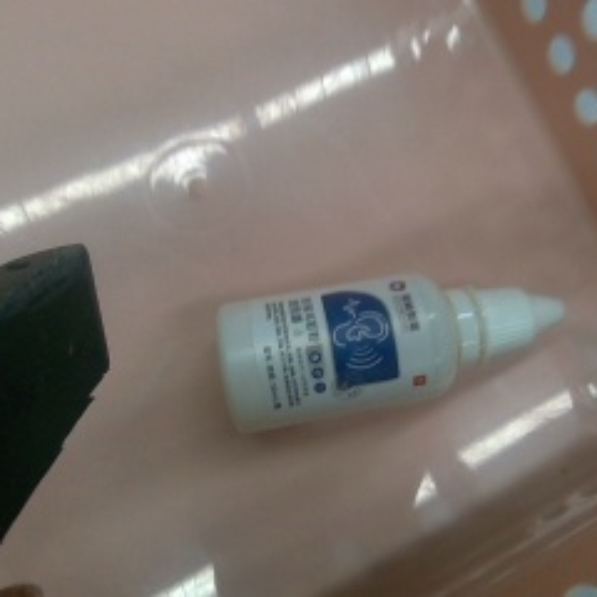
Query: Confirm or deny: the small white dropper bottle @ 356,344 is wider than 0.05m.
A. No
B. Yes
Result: A
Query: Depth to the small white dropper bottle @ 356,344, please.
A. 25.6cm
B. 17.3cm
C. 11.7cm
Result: C
